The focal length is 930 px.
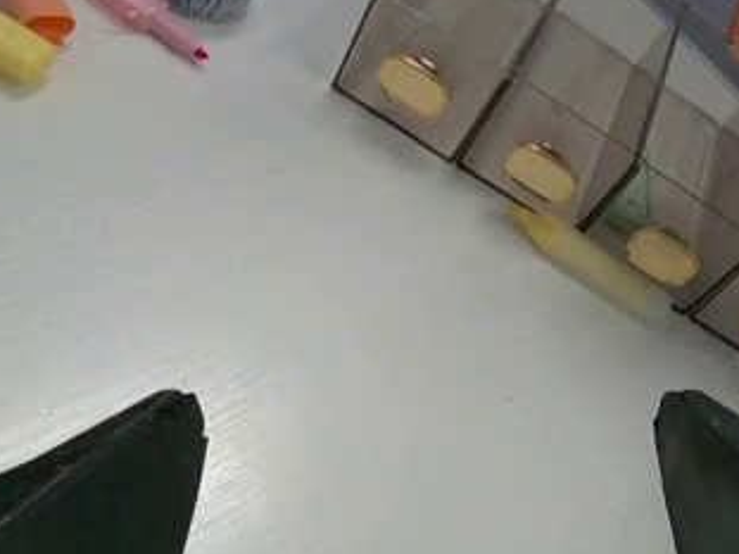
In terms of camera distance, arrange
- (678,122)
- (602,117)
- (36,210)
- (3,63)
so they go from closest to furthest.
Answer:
(36,210) < (3,63) < (602,117) < (678,122)

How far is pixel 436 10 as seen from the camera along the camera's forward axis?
0.596m

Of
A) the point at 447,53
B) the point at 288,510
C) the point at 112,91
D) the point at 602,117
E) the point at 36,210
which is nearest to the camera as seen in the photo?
the point at 288,510

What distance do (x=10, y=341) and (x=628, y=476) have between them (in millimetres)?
267

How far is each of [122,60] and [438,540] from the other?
26.7 centimetres

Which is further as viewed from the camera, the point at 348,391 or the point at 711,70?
the point at 711,70

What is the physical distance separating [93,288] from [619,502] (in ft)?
0.789

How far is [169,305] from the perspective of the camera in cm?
37.9

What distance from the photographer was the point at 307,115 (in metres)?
0.484

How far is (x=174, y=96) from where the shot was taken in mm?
453

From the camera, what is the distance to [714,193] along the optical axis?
58.2 cm

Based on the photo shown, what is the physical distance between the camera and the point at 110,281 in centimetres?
37.5

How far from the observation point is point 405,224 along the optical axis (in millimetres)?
464

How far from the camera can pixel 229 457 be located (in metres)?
0.348

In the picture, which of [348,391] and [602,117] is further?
[602,117]

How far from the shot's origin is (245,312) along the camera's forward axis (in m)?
0.391

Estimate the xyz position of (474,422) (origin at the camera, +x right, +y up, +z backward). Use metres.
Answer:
(0.046, -0.063, -0.403)

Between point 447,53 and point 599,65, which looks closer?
point 447,53

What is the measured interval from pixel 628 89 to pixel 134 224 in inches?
14.83

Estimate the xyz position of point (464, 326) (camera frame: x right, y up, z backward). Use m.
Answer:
(0.045, -0.024, -0.436)

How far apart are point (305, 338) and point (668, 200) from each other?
207 mm

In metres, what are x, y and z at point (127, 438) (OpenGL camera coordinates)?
(-0.031, -0.021, -0.122)

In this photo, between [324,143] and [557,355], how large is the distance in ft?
0.517
